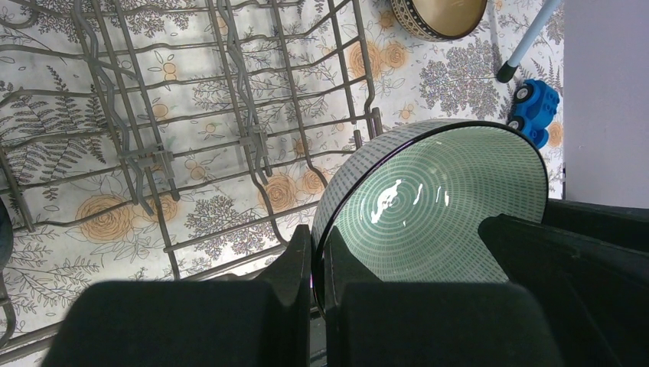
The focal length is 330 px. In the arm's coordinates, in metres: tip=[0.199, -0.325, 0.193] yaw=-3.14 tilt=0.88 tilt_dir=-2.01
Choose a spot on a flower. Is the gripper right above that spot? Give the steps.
Flower: pixel (280, 187)
Where the gripper would land: (234, 189)
Gap right in the picture ≈ 0.045 m
Gap up in the picture ≈ 0.000 m
Picture right, in the arm's axes = (cos(yaw), sin(yaw)) = (cos(-3.14), sin(-3.14)) = (-1.000, -0.002)
Picture up, in the arm's axes = (-sin(yaw), cos(yaw)) = (0.002, -1.000)
Move = gap right * picture right + gap up * picture up = 0.045 * (-1.000, -0.002) + 0.000 * (0.002, -1.000) = (-0.045, 0.000) m
Target = tip + move = (0.199, -0.325) + (-0.045, 0.000) = (0.154, -0.325) m
Distance to move = sqrt((-0.045)^2 + 0.000^2) = 0.045 m
Lined up (within 0.02 m)? 0.045 >= 0.02, so no
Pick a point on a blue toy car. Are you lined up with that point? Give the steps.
Blue toy car: pixel (535, 95)
Where the gripper would land: (234, 189)
Gap right in the picture ≈ 0.395 m
Gap up in the picture ≈ 0.113 m
Picture right, in the arm's axes = (cos(yaw), sin(yaw)) = (cos(-3.14), sin(-3.14)) = (-1.000, -0.002)
Picture up, in the arm's axes = (-sin(yaw), cos(yaw)) = (0.002, -1.000)
Move = gap right * picture right + gap up * picture up = 0.395 * (-1.000, -0.002) + 0.113 * (0.002, -1.000) = (-0.395, -0.114) m
Target = tip + move = (0.199, -0.325) + (-0.395, -0.114) = (-0.196, -0.439) m
Distance to move = sqrt((-0.395)^2 + (-0.114)^2) = 0.411 m
Lined up (within 0.02 m)? 0.411 >= 0.02, so no
